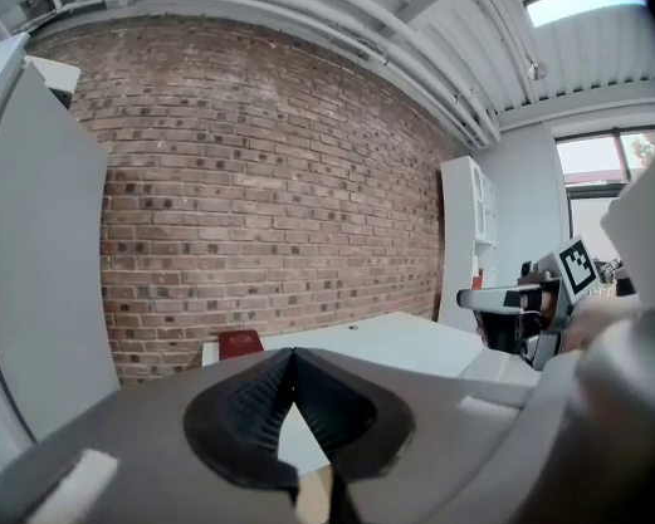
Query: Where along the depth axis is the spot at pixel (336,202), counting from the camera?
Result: Roughly 97 cm.
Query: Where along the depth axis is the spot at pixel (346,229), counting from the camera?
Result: Roughly 102 cm.
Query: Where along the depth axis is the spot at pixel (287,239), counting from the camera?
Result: Roughly 84 cm.
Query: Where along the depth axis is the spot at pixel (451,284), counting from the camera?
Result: Roughly 148 cm.
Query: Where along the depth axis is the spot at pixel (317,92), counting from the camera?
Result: Roughly 87 cm.
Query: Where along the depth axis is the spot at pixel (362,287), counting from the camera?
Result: Roughly 112 cm.
